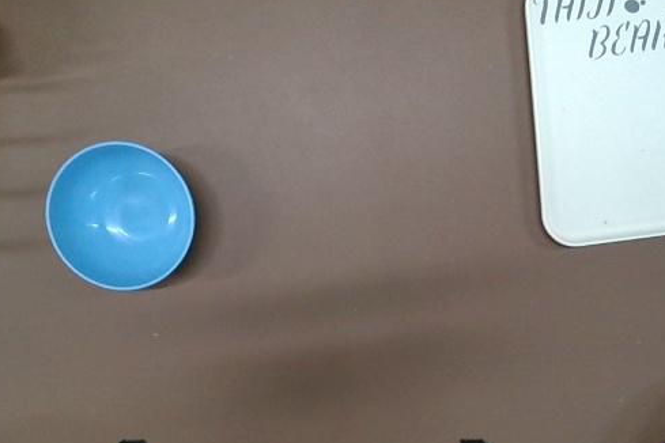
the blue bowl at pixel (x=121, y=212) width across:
13 cm
